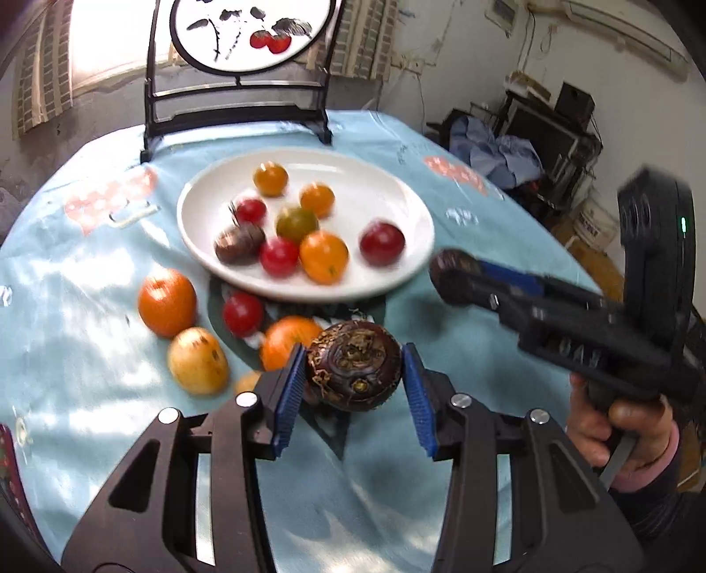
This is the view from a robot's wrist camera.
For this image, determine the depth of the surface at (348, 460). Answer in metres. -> 0.133 m
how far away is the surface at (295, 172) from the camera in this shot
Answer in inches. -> 12.9 in
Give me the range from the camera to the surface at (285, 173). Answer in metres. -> 0.279 m
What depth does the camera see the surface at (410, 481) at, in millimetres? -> 127 mm
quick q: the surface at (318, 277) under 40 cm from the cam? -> Yes
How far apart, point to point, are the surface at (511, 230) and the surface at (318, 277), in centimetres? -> 32.1 cm
